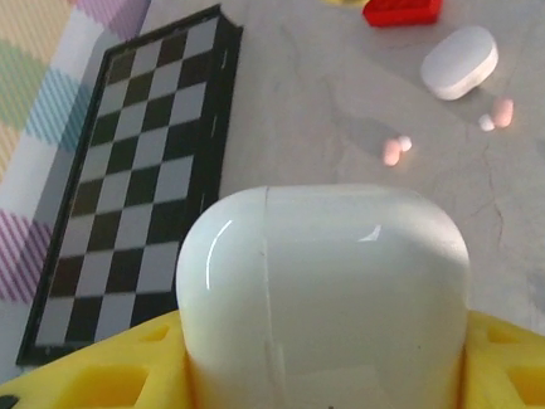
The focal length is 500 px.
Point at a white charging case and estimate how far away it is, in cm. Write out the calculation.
Position in the image: (462, 61)
Edges: (428, 86), (493, 38)
Size in the image = sqrt((493 - 428)**2 + (86 - 38)**2) = 81 px
Actual size ~ 5.8 cm
Depth = focal length * actual size / size in the image = 500 * 5.8 / 81 = 35.8 cm
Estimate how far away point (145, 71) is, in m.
0.54
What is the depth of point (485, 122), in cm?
35.5
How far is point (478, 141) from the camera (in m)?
0.36
